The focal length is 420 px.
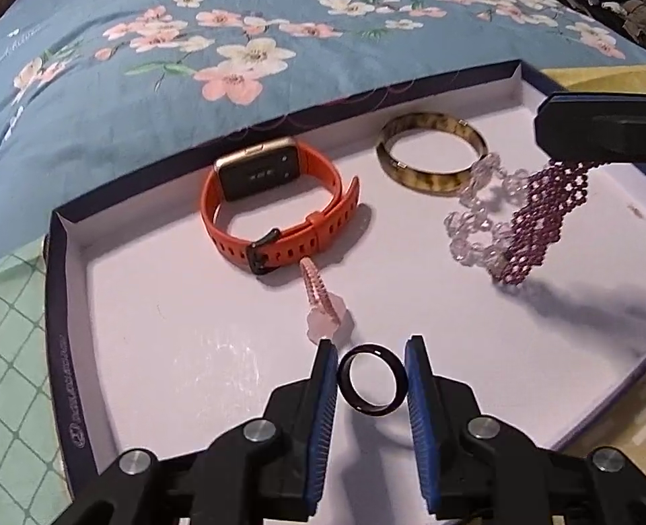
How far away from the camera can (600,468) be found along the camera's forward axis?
5.8 cm

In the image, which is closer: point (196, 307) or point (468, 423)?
point (468, 423)

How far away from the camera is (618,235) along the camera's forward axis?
17.7 centimetres

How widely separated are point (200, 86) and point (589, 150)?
38.3cm

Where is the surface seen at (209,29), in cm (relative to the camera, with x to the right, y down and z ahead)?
(-16.8, -32.3, 50.4)

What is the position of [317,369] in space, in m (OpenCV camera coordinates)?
(-0.002, 0.028, 0.108)

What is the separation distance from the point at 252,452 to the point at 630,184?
0.794 feet

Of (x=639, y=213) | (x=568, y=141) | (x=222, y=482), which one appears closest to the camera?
(x=222, y=482)

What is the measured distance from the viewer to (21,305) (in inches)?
7.01

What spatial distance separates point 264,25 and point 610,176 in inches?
20.07

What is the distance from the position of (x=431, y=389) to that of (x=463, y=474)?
0.089ft

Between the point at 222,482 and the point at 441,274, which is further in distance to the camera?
the point at 441,274

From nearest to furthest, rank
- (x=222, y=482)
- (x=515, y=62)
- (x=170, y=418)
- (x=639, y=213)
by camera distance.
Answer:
(x=222, y=482)
(x=170, y=418)
(x=639, y=213)
(x=515, y=62)

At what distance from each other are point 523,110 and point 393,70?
0.21 meters

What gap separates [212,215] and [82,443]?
4.48 inches

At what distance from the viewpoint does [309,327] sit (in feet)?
0.52

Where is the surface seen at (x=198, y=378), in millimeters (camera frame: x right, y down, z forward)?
(-49, 45, 151)

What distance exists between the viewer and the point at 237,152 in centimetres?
19.1

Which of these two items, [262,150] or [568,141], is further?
[262,150]

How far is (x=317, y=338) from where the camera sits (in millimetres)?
156

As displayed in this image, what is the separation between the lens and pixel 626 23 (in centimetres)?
100.3

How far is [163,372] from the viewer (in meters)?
0.15

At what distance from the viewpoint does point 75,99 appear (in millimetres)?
390
